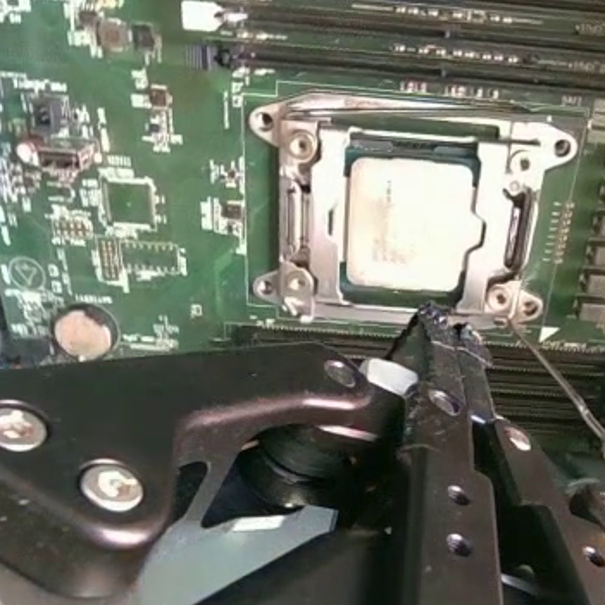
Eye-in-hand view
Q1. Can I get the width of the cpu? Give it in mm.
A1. 44

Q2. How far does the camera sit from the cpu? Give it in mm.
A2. 220

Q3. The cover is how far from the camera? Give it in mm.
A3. 220

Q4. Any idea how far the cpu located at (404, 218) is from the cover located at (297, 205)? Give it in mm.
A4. 35

